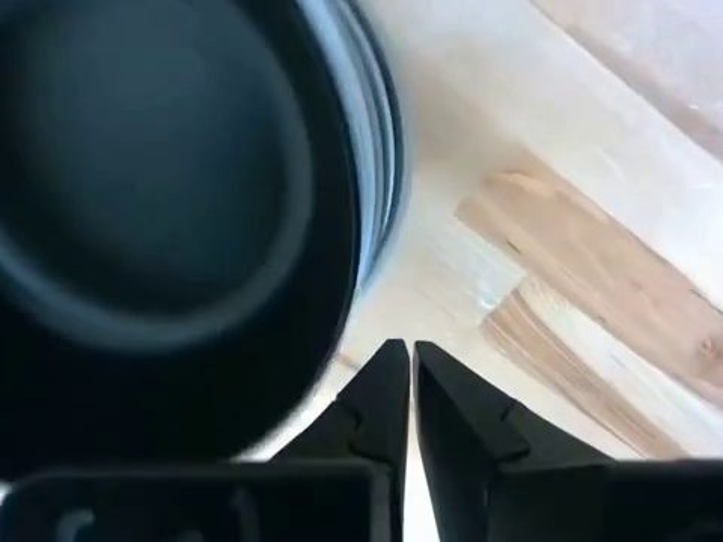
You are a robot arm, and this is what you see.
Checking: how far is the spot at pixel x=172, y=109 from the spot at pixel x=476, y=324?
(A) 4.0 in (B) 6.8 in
B

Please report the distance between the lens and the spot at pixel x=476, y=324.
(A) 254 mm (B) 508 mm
A

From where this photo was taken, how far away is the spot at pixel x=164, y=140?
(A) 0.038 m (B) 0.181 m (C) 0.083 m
B

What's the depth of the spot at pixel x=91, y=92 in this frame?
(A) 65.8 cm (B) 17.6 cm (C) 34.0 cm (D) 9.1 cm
B

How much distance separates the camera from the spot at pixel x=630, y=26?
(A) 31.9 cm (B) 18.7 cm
B

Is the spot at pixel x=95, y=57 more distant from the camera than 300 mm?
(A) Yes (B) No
B

